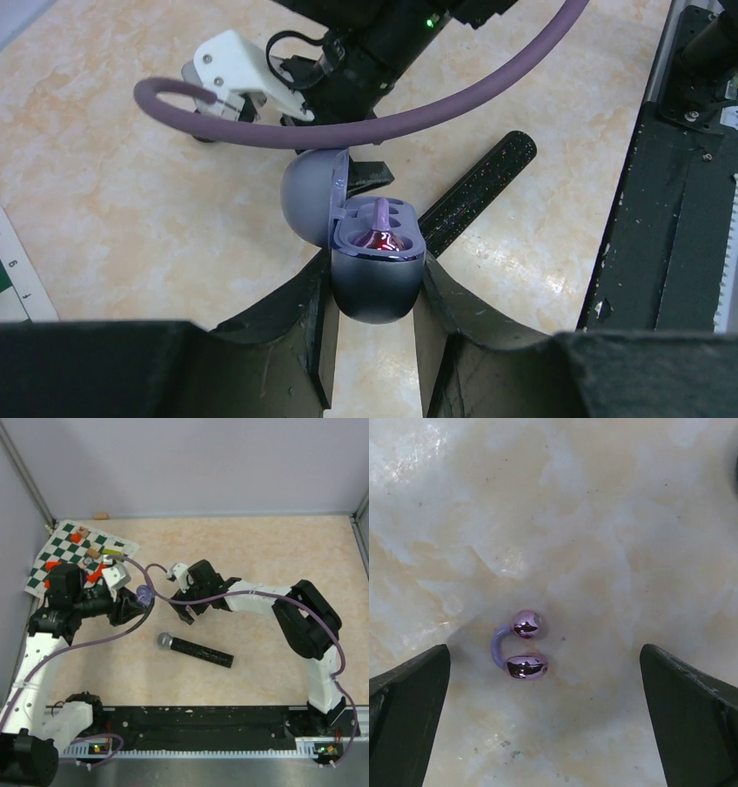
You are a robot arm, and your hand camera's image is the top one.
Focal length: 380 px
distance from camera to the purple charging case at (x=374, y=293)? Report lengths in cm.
Estimated at 10.1cm.
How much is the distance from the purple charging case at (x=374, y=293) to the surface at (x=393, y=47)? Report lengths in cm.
roughly 20.0cm
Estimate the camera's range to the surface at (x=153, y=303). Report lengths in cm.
I'd estimate 35.1cm.
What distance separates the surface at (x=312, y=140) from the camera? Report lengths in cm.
It's 11.9cm away.
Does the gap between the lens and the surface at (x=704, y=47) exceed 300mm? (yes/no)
Yes
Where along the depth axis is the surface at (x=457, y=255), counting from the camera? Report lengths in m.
0.382m.
